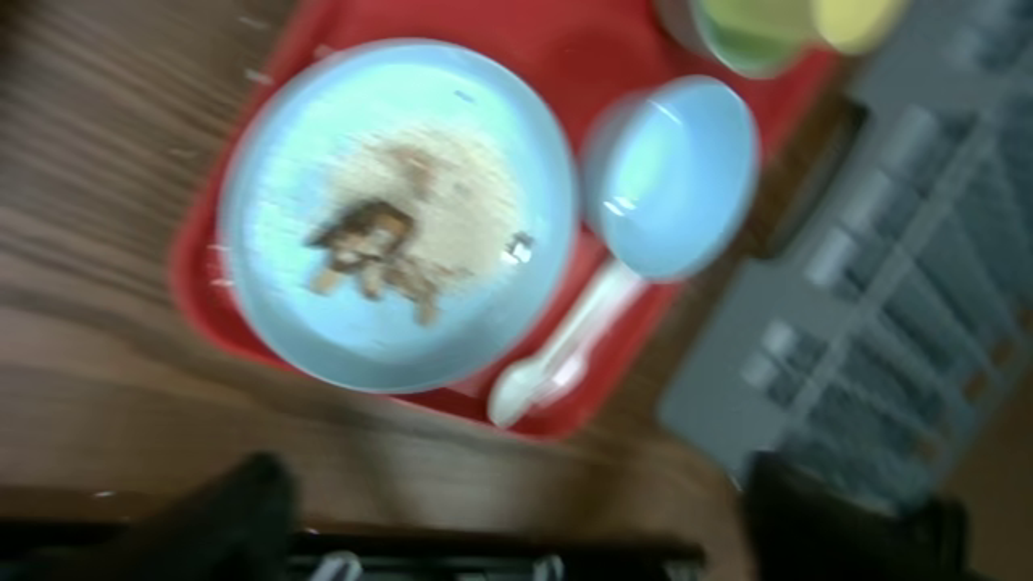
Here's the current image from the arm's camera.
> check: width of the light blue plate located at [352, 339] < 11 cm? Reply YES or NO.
NO
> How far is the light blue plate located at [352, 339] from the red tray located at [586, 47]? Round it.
approximately 21 cm
